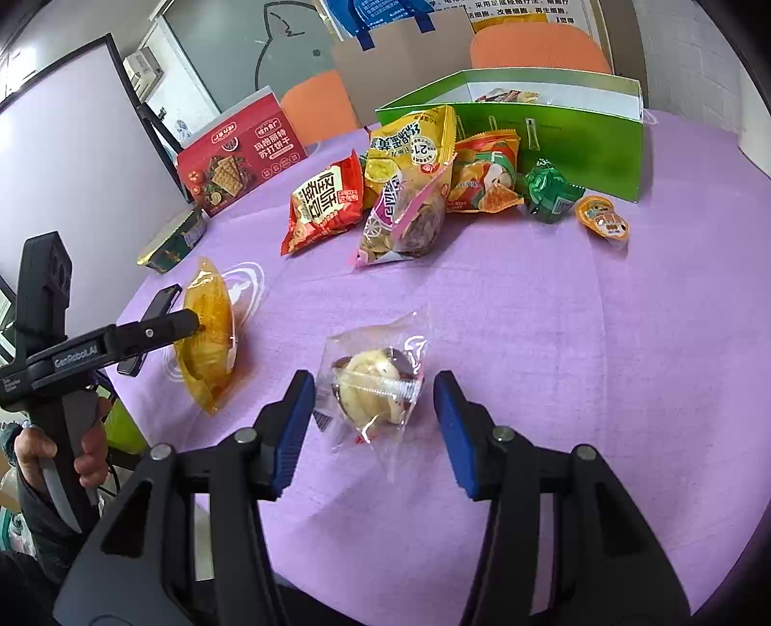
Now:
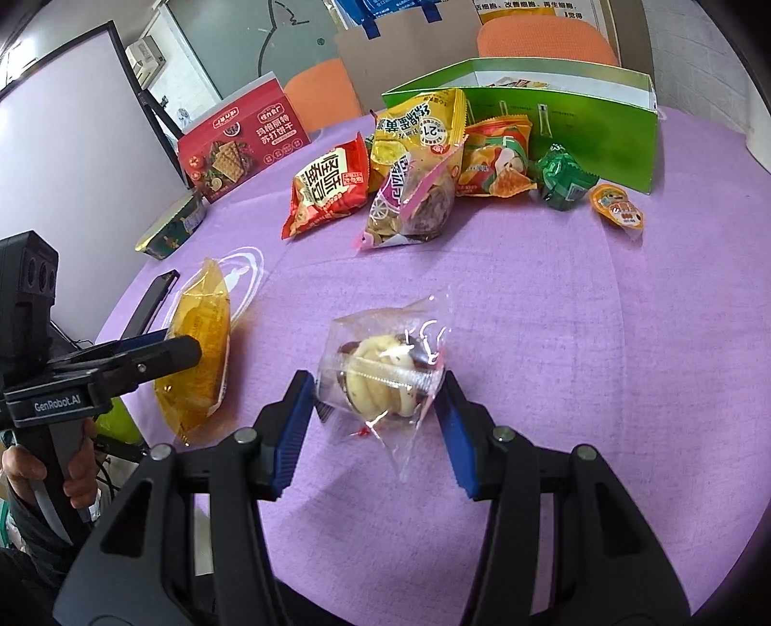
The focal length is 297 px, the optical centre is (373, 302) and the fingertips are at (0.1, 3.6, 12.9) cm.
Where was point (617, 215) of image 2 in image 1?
[602, 227]
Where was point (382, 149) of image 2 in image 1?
[375, 167]
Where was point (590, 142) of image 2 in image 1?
[577, 153]
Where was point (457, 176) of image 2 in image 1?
[446, 193]
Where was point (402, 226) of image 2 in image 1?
[394, 244]
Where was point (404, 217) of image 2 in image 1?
[395, 236]
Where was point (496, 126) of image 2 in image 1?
[485, 141]
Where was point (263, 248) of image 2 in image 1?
[263, 264]
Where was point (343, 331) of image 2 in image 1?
[337, 347]
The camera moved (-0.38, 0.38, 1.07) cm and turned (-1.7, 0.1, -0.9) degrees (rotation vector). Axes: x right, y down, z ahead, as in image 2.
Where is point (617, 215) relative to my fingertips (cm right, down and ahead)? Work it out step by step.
Same point in image 1: (602, 227)
Lens distortion: too large to triangulate
Estimated depth ≈ 12.5 cm
Right of the camera ≈ 14.5 cm
Down from the camera ≈ -5.1 cm
From the fingertips = (right, down, depth) - fingertips = (14.5, -5.1, 12.5) - (0.1, 3.6, 12.9) = (14.4, -8.7, -0.4) cm
Between the fingers? no
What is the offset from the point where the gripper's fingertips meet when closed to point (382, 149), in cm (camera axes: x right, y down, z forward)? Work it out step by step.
Same point in image 1: (375, 167)
Lens distortion: small
Corrected for the turn = (375, 167) rotated by (1.7, -0.1, 0.9) degrees = (377, 156)
Parallax in y = 156 - 149 = 7 px, too small to triangulate
Estimated depth ≈ 22.3 cm
Right of the camera ≈ 0.8 cm
Down from the camera ≈ -12.8 cm
From the fingertips = (right, down, depth) - fingertips = (0.8, -12.8, 22.3) - (0.1, 3.6, 12.9) = (0.7, -16.4, 9.4) cm
Between the fingers? no
